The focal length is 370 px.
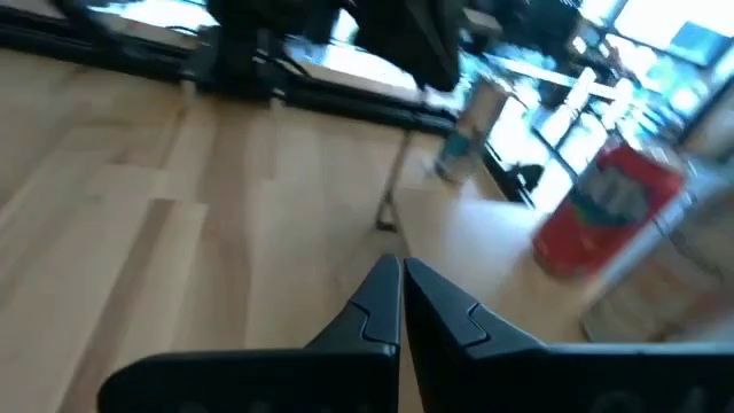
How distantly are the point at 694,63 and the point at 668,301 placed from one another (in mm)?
4730

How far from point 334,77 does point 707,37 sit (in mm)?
4502

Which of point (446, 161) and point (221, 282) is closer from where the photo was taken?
point (221, 282)

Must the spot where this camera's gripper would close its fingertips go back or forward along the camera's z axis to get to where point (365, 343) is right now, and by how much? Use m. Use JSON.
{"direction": "back", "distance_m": 0.050}

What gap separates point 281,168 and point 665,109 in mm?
4795

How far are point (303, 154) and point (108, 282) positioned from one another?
0.243m

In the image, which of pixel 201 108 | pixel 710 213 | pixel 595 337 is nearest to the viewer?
pixel 710 213

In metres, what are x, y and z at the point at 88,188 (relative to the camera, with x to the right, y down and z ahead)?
(-0.235, -0.016, 0.305)

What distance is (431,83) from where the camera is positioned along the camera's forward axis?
0.219 metres

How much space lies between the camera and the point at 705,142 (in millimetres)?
3911

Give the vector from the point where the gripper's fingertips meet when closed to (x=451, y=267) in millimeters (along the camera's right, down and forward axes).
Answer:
(52, 29, 188)

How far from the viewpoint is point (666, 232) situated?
23.9 cm

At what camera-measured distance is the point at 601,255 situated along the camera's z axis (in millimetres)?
299

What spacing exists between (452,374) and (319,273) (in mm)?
258

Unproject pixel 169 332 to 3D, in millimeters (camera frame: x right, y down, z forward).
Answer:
(-131, 80, 238)

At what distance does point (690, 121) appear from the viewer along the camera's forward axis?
3.709m

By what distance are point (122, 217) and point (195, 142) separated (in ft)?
0.421

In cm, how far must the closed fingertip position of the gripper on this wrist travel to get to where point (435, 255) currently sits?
20.0

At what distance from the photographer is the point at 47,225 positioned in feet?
0.881

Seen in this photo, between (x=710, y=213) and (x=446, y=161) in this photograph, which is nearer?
(x=710, y=213)

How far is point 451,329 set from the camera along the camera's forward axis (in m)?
0.064

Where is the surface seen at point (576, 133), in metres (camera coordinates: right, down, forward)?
(1.917, -0.698, 3.500)

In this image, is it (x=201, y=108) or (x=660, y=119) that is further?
(x=660, y=119)

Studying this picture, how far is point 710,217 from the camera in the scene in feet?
0.693

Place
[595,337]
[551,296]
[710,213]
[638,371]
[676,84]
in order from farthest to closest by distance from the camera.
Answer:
1. [676,84]
2. [551,296]
3. [595,337]
4. [710,213]
5. [638,371]

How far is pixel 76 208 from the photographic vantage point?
28.7 cm

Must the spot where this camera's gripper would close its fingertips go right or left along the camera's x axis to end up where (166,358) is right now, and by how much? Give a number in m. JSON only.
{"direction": "left", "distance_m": 0.030}
